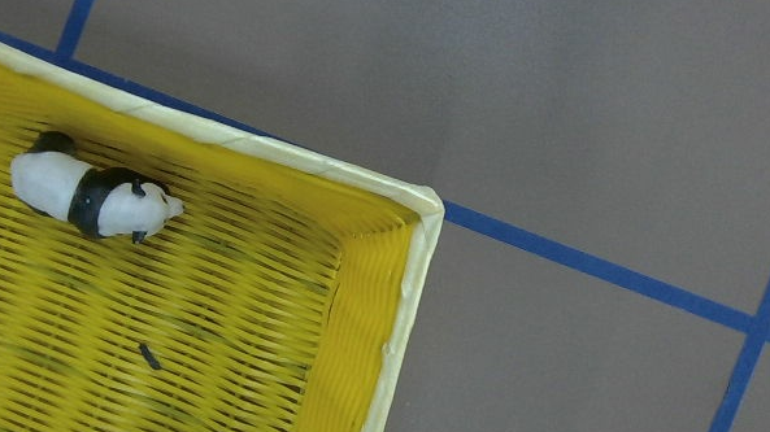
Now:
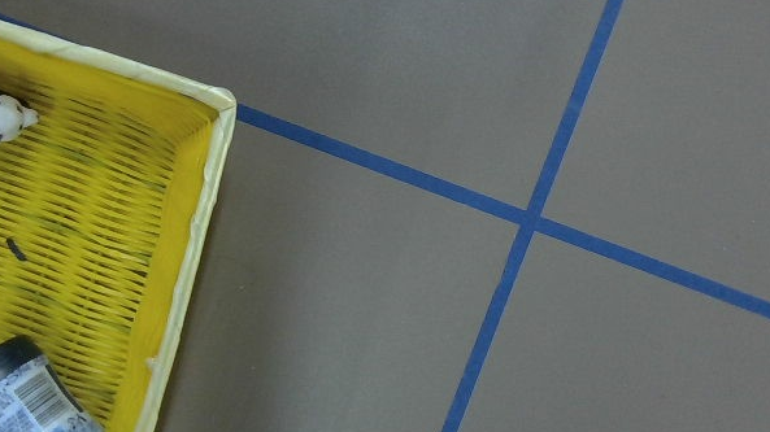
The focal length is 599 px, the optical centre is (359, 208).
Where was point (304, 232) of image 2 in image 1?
[483, 340]
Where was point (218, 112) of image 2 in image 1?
[420, 216]
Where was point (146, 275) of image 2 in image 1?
[300, 391]
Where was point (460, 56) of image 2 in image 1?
[674, 129]
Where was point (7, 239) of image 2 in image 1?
[139, 344]
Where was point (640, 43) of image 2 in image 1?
out of view
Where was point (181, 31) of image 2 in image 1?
[342, 102]
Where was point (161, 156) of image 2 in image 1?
[322, 251]
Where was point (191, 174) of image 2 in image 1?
[378, 286]
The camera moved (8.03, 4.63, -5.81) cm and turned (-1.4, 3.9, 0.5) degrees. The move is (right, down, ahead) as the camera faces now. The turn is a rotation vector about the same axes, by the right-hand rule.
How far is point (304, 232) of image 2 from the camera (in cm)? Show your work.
Match in image 1: (483, 340)
Lens distortion: small
Corrected for the turn = (483, 340) rotated by (1.4, -3.9, -0.5) degrees = (442, 322)
Disparity in x = 442 - 304 = 138 px
Pixels from centre = 442 - 359 = 83 px
Depth = (focal length * move right - pixels from centre * move ahead) / disparity = (599 * 8.03 - 83 * (-5.81)) / 138 = (4809.97 - (-482.23)) / 138 = 5292.2 / 138 = 38.3 cm
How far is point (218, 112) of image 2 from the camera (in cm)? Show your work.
Match in image 1: (420, 216)
Lens distortion: small
Corrected for the turn = (420, 216) rotated by (1.4, -3.9, -0.5) degrees = (379, 201)
Disparity in x = 379 - 218 = 161 px
Pixels from centre = 379 - 359 = 20 px
Depth = (focal length * move right - pixels from centre * move ahead) / disparity = (599 * 8.03 - 20 * (-5.81)) / 161 = (4809.97 - (-116.2)) / 161 = 4926.17 / 161 = 30.6 cm
